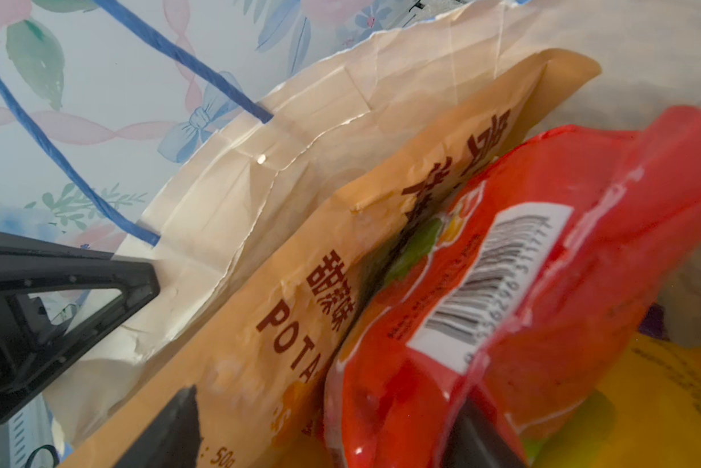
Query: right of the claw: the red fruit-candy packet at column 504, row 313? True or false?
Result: True
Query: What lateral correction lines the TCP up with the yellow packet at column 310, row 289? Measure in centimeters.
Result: 0.6 centimeters to the left
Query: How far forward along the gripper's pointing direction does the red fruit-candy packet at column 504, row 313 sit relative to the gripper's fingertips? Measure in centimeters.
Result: 0.5 centimeters
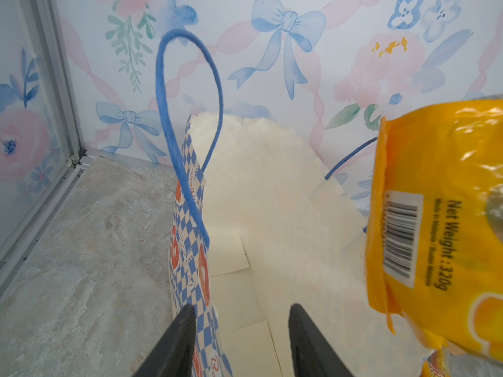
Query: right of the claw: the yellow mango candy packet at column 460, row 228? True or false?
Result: True
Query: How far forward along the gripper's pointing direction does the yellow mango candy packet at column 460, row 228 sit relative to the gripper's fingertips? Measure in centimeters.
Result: 0.8 centimeters
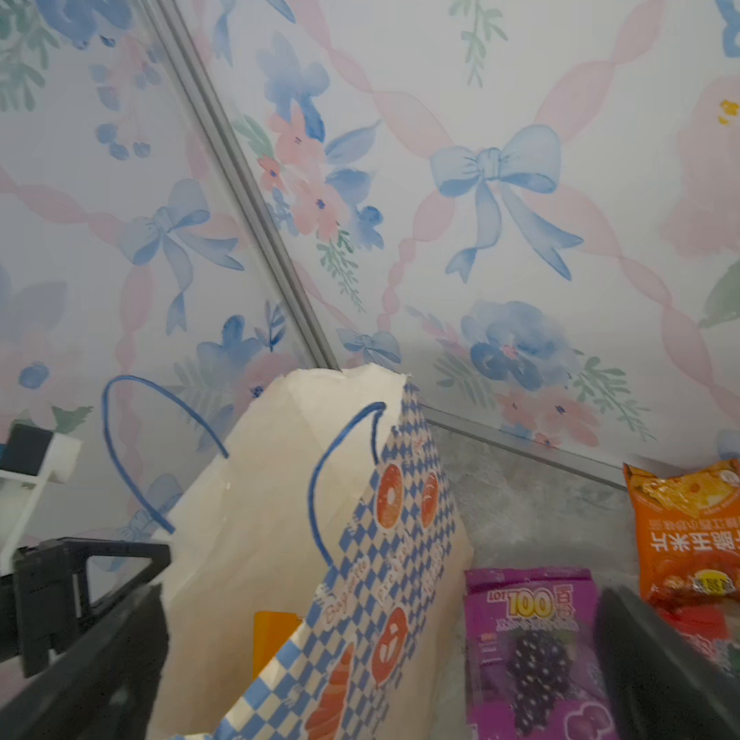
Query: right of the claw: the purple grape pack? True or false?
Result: True
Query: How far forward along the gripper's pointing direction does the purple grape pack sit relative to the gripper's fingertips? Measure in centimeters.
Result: 16.0 centimeters
